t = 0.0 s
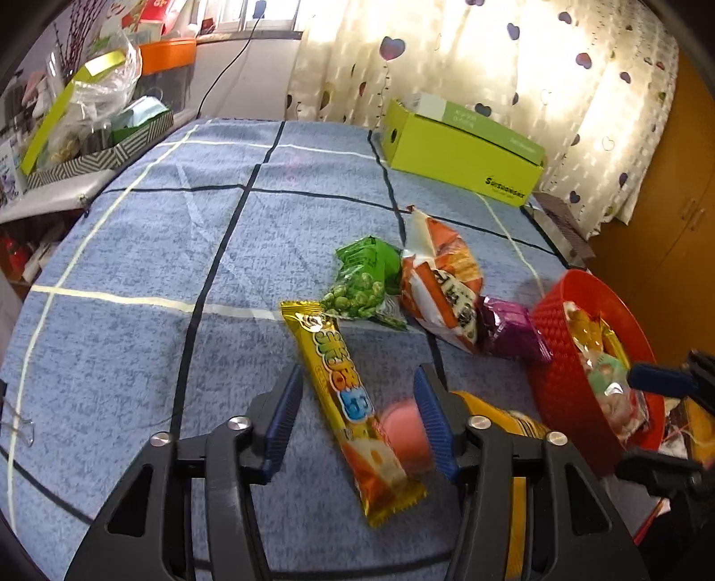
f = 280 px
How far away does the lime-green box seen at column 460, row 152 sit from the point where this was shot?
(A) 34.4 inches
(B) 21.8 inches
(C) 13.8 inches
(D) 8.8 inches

(C) 13.8 inches

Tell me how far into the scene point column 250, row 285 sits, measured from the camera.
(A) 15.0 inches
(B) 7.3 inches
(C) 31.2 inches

(B) 7.3 inches

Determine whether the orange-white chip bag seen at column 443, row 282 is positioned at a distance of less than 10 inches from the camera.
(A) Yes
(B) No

(A) Yes

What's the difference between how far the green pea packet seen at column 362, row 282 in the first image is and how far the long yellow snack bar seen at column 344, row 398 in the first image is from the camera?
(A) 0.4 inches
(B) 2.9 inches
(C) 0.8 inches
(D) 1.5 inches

(D) 1.5 inches

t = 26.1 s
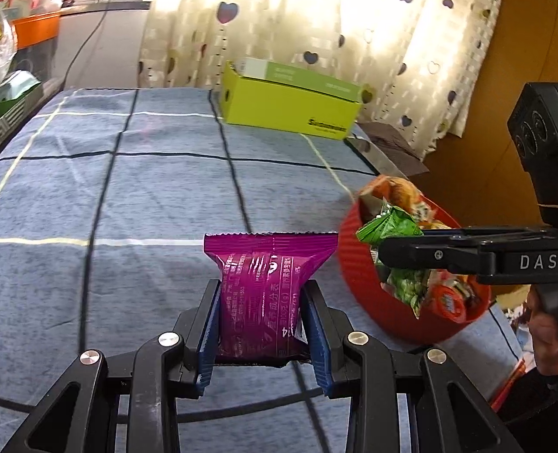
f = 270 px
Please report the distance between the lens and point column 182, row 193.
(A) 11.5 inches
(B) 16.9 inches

(A) 11.5 inches

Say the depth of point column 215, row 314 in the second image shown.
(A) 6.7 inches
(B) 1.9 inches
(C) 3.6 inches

(C) 3.6 inches

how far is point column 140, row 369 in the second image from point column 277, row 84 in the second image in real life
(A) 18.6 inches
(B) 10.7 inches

(A) 18.6 inches

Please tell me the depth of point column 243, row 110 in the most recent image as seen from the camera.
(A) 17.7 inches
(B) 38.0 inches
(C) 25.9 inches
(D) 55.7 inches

(A) 17.7 inches

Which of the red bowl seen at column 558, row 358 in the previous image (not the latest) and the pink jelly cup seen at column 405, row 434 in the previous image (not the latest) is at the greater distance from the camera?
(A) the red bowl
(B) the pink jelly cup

(A) the red bowl

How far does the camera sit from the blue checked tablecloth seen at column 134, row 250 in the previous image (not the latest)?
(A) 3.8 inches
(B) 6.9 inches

(B) 6.9 inches

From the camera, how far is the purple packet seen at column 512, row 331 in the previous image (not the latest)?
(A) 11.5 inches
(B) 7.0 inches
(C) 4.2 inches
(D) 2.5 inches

(B) 7.0 inches

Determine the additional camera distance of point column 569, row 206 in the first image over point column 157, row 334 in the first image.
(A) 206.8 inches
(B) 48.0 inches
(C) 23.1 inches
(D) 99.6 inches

(C) 23.1 inches

